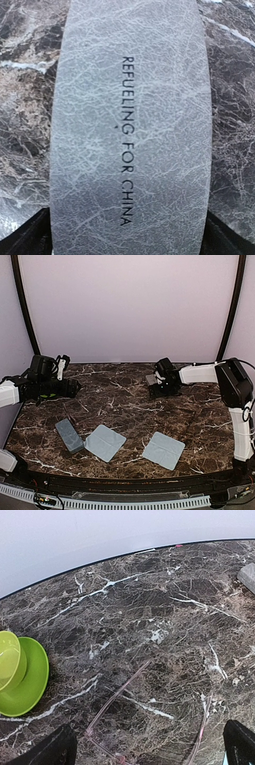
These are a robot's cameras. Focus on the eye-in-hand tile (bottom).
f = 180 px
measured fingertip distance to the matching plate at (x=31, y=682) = 266 millimeters
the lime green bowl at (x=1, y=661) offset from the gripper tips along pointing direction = 165 millimeters
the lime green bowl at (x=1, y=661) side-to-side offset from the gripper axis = 279 millimeters to the left
